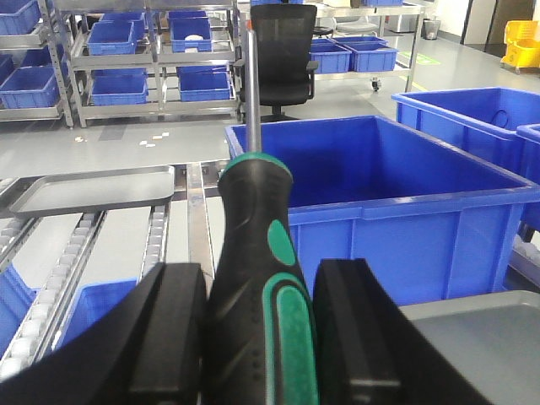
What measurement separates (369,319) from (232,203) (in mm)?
59

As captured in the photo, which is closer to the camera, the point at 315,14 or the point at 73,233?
the point at 73,233

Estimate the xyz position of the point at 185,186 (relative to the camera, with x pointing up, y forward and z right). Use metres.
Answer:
(-0.005, 0.979, -0.176)

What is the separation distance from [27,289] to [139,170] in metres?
0.476

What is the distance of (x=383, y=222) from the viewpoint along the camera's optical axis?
0.492 m

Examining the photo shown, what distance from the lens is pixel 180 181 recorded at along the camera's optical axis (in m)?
1.010

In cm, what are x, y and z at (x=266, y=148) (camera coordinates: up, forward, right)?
(8.0, 90.5, 1.4)

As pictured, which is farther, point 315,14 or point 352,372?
point 315,14

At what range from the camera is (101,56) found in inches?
123.36

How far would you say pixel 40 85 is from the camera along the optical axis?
3.309 meters

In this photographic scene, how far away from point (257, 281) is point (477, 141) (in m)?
0.865

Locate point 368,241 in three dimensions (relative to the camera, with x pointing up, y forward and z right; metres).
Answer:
(-0.068, 0.500, 0.130)

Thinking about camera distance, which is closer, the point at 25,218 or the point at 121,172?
the point at 25,218

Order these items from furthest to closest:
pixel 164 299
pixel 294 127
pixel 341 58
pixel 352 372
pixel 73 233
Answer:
pixel 341 58
pixel 294 127
pixel 73 233
pixel 164 299
pixel 352 372

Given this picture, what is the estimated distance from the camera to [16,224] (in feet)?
2.831

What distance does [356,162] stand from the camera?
94.2 centimetres

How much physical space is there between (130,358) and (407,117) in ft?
3.716

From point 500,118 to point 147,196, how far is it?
3.321ft

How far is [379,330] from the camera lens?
3.26 inches

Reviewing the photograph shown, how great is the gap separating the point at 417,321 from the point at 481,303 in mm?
91

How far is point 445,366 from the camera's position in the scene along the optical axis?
0.246 feet

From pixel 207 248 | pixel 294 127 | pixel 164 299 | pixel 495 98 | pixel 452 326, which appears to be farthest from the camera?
pixel 495 98

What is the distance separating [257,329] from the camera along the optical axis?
0.093 metres
